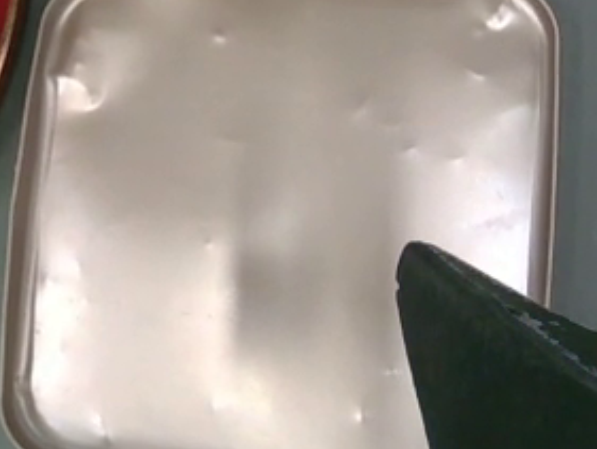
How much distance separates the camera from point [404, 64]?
Around 30.1 cm.
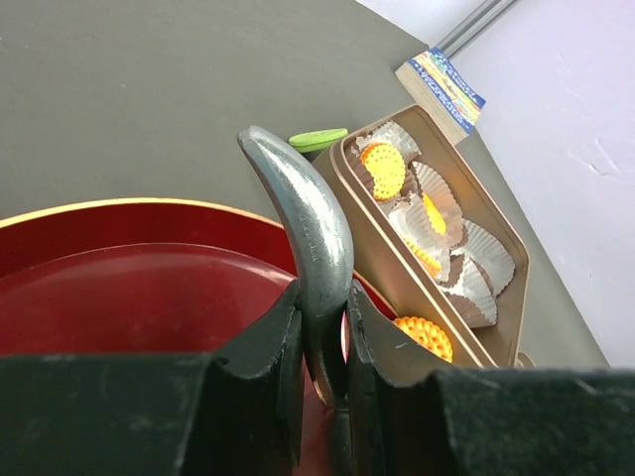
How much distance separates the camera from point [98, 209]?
Around 14.9 cm.
